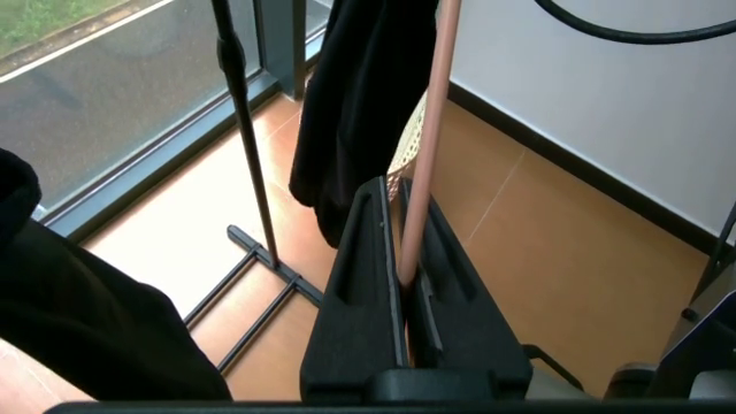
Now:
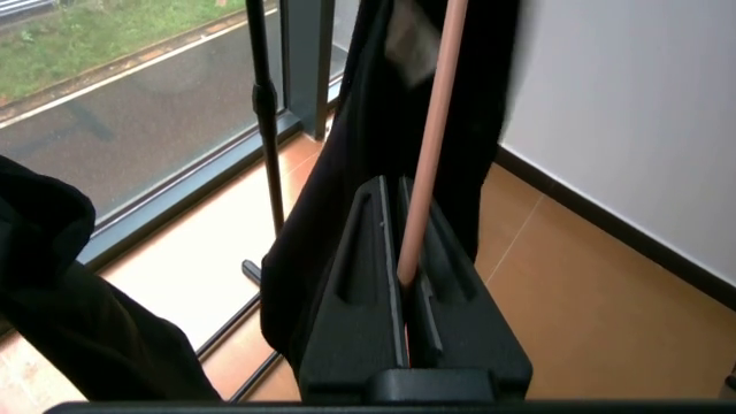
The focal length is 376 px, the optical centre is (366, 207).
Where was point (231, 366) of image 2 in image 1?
[223, 328]
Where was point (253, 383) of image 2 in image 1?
[245, 343]
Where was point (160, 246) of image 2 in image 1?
[142, 215]
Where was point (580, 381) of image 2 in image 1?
[558, 326]
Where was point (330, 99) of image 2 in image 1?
[308, 57]
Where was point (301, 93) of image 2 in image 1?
[278, 52]
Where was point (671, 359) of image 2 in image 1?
[642, 302]
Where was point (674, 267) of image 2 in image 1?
[650, 216]
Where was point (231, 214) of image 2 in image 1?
[213, 180]
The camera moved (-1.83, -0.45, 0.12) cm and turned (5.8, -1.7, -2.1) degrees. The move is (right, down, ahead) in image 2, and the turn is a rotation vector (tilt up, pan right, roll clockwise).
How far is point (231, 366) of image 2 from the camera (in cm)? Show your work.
Match in image 1: (223, 328)
Lens distortion: small
Corrected for the turn = (223, 328) rotated by (-5.8, 1.7, 2.1) degrees = (225, 365)
Parallax in x = 225 − 231 = -6 px, too small to triangulate
Estimated depth ≈ 103.8 cm
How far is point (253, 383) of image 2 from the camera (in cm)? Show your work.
Match in image 1: (245, 343)
Lens distortion: small
Corrected for the turn = (245, 343) rotated by (-5.8, 1.7, 2.1) degrees = (247, 382)
Parallax in x = 247 − 253 = -6 px, too small to triangulate
Estimated depth ≈ 101.7 cm
